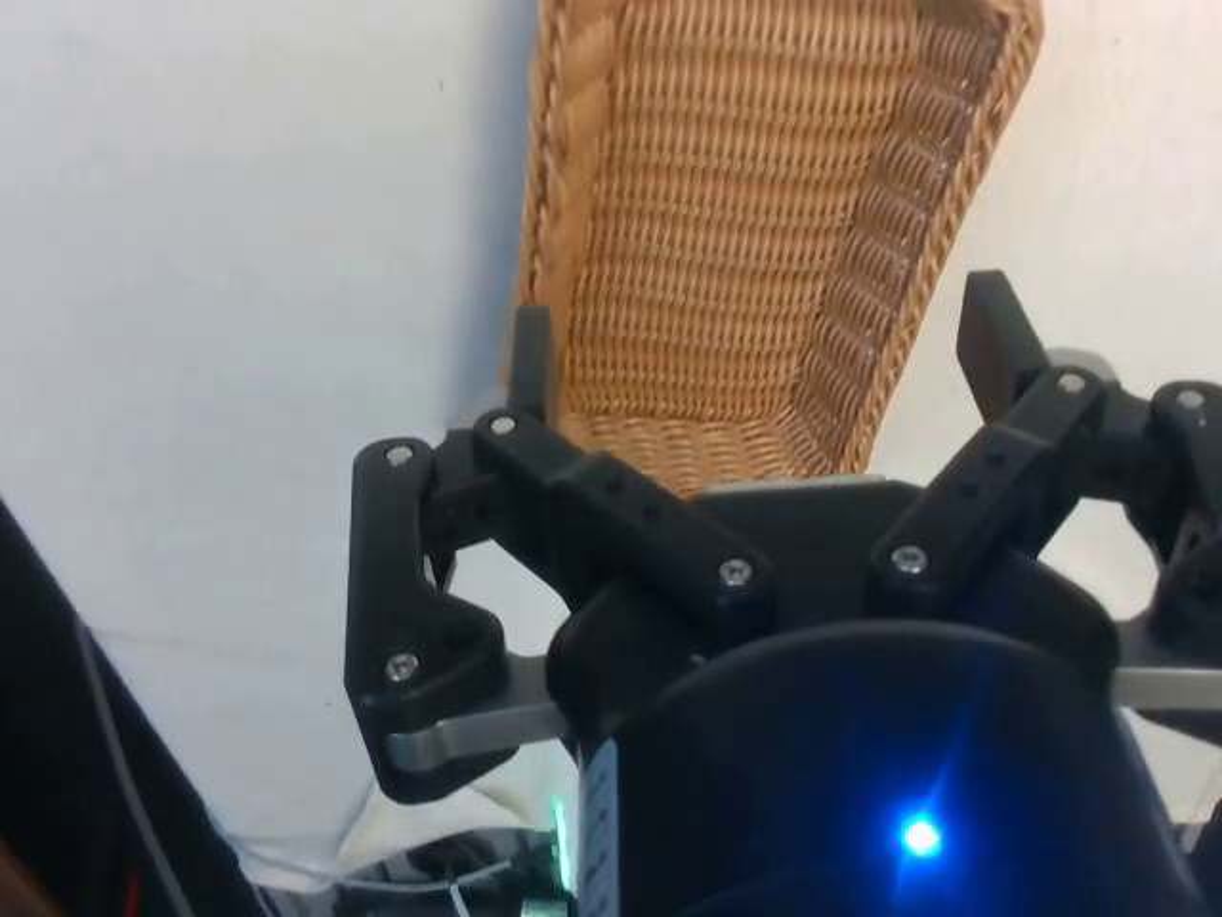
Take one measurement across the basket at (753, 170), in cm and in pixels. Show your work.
Actual size ≈ 18.7 cm
Opposite edges: (522, 246), (949, 246)
Size in the image = 949 - 522 = 427 px
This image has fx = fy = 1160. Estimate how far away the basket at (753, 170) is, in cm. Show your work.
Distance = focal length · actual size / size in the image = 1160 · 18.7 / 427 = 50.8 cm
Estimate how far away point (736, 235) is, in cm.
55.9
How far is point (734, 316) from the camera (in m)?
0.59
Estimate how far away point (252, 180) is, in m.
0.54
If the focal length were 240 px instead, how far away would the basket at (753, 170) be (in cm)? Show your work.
Distance = focal length · actual size / size in the image = 240 · 18.7 / 427 = 10.5 cm
